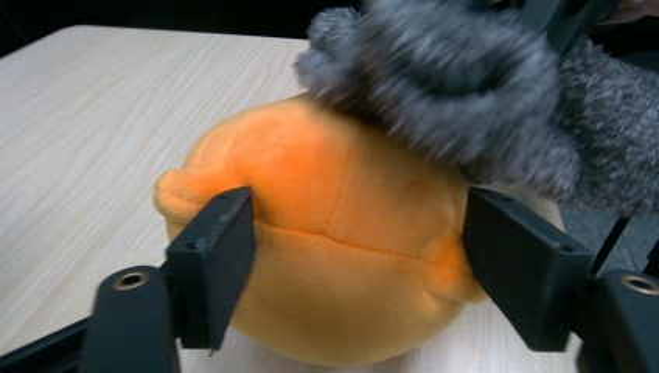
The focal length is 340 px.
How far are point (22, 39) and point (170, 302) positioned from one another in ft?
5.257

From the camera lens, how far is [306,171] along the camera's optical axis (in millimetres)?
92

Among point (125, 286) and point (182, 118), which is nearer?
point (125, 286)

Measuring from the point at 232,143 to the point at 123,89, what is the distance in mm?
327

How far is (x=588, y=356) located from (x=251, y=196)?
0.266 ft

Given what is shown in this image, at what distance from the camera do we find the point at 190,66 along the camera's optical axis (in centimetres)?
38.1

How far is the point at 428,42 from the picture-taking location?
0.264ft

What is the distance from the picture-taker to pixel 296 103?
0.098 m

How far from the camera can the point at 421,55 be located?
8.1cm

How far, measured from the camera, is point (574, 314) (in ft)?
0.223

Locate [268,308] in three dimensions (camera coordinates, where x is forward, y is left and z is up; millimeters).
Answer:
(97, 18, -35)

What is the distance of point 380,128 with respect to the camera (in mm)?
92

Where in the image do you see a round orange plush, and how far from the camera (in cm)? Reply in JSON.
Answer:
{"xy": [342, 233], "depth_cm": 9.1}

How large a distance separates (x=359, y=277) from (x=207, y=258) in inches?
1.70

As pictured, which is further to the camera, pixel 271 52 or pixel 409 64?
pixel 271 52

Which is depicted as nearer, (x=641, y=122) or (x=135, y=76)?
(x=641, y=122)

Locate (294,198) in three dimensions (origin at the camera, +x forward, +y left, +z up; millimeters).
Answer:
(93, 10, -3)

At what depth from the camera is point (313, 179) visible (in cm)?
9.2

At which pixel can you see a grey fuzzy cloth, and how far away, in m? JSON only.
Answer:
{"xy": [467, 86], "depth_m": 0.083}
